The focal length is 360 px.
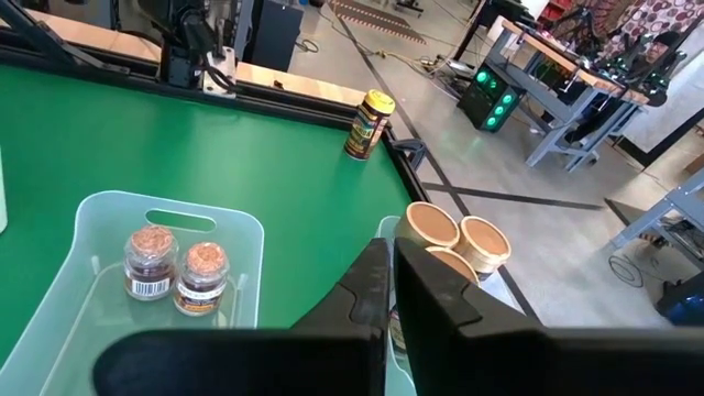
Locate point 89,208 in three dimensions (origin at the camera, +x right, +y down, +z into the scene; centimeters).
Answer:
(-20.0, 1.0, 27.3)

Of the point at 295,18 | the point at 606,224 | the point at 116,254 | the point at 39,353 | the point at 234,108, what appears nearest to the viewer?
the point at 39,353

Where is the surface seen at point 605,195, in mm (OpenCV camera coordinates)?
(2372, 2, 3282)

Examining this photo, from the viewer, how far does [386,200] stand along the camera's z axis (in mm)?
551

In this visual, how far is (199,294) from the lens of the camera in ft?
0.959

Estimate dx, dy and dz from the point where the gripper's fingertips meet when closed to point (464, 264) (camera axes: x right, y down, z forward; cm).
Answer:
(9.4, 4.4, 21.4)

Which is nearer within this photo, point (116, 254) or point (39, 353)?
point (39, 353)

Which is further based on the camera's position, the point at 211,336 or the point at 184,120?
the point at 184,120

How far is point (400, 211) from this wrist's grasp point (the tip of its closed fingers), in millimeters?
438

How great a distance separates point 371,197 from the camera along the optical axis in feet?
1.781

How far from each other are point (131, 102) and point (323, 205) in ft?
1.028

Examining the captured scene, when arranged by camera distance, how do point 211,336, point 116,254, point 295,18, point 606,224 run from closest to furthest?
point 211,336, point 116,254, point 295,18, point 606,224

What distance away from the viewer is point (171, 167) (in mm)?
440

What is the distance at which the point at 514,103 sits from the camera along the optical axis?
10.463ft

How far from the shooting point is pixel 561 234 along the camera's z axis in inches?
96.61

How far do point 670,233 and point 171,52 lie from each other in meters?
3.233

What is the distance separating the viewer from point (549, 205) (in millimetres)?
2736

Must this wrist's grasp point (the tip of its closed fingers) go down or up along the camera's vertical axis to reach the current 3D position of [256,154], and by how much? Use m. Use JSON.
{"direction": "up", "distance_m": 0.078}

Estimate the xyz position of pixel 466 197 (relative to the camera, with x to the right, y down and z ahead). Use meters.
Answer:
(0.777, 0.016, 2.366)

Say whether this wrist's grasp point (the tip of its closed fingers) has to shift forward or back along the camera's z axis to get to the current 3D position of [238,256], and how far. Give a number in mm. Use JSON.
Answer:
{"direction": "forward", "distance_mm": 224}

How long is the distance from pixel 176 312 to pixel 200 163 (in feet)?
0.707

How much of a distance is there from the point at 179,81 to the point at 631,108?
381.7cm

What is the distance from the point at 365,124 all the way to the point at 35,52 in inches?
18.89

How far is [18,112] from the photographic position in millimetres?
418

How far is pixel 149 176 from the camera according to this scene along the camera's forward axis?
1.369 feet

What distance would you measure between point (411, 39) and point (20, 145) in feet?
16.854

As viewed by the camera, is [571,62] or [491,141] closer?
[571,62]
